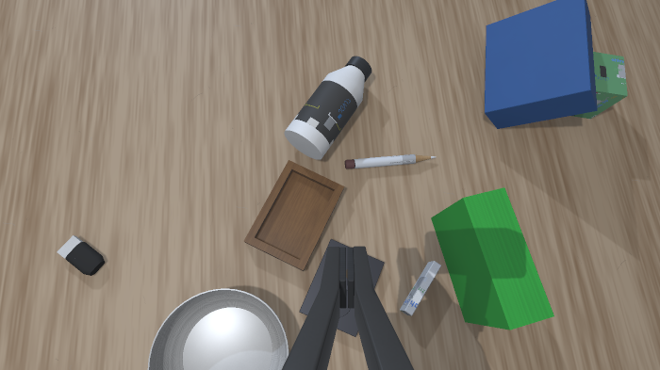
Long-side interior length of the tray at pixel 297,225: 0.084m
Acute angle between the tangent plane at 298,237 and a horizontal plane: 0°
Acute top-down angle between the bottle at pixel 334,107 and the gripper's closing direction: 57°
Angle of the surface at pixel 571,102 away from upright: 0°
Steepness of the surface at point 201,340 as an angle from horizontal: 0°
